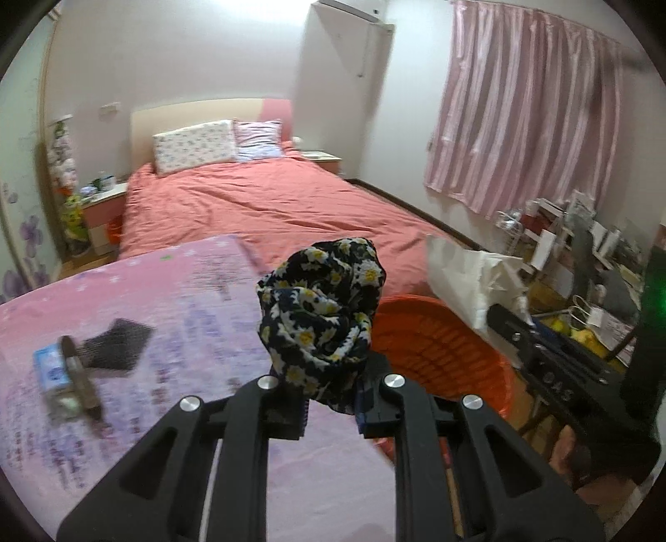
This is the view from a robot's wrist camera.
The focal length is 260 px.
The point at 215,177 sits 1.495 meters from the camera.
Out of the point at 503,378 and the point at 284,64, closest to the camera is the point at 503,378.
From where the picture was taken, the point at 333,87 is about 2.150 meters away.
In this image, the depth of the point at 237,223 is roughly 1.035 meters.
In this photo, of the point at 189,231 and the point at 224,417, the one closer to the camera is the point at 224,417.
